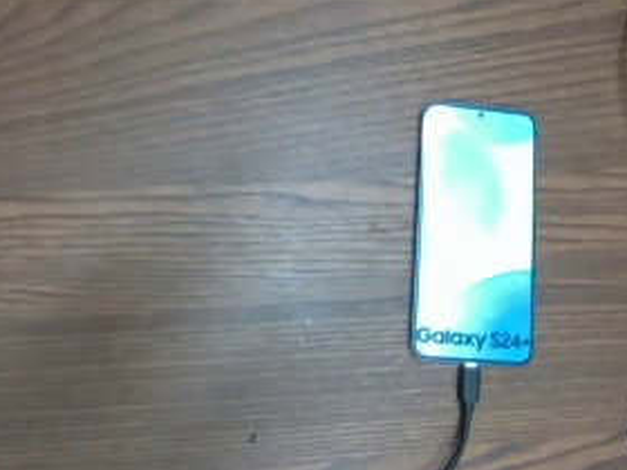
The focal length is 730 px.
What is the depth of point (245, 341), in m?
0.426
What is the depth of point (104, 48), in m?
0.449
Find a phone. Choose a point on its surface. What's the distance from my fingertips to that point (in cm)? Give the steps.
Where the fingertips would meet: at (308, 402), depth ≈ 9.5 cm
Phone: at (475, 254), depth ≈ 44.9 cm
Ahead = object depth - fingertip depth = 44.9 - 9.5 = 35.4 cm
Right of the fingertips ≈ 10.0 cm
Down from the fingertips ≈ 3.4 cm
Straight-line distance = √(ahead² + right² + down²) = √(35.4² + 10.0² + 3.4²) = 36.9 cm
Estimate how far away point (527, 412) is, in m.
0.442
